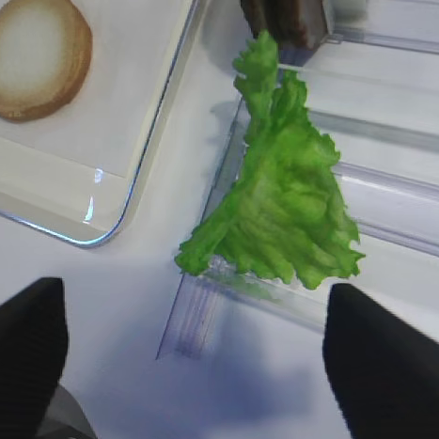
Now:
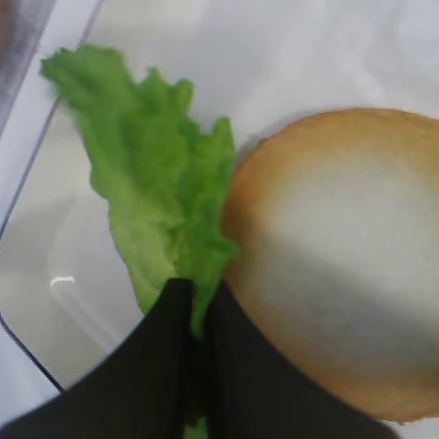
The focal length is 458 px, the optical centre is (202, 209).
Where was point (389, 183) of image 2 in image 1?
[31, 13]
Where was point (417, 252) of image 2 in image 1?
[44, 33]
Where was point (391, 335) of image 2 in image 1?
[41, 68]
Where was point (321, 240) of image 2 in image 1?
[14, 45]
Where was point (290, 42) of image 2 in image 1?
out of view
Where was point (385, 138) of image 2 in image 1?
out of view
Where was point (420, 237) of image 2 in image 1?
[43, 27]
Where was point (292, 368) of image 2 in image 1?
on the gripper
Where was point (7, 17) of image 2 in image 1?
out of view
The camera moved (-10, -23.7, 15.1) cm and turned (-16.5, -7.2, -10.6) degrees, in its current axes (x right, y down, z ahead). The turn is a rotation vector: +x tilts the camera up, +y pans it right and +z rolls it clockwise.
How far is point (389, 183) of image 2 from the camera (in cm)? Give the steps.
Same point in image 1: (31, 13)
Lens distortion: small
Without the rotation = (31, 13) rotated by (16.5, 7.2, 10.6) degrees = (125, -188)
Disparity in y = -188 − 183 = -371 px
Pixels from centre = -188 − 209 = -397 px
Depth = (focal length × move down − pixels from centre × move ahead) / disparity = (458 × (-23.7) − (-397) × 15.1) / (-371) = (-10854.6 − (-5994.7)) / (-371) = -4859.9 / (-371) = 13.1 cm
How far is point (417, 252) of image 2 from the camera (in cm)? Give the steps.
Same point in image 1: (44, 33)
Lens distortion: small
Without the rotation = (44, 33) rotated by (16.5, 7.2, 10.6) degrees = (137, -159)
Disparity in y = -159 − 252 = -411 px
Pixels from centre = -159 − 209 = -368 px
Depth = (focal length × move down − pixels from centre × move ahead) / disparity = (458 × (-23.7) − (-368) × 15.1) / (-411) = (-10854.6 − (-5556.8)) / (-411) = -5297.8 / (-411) = 12.9 cm
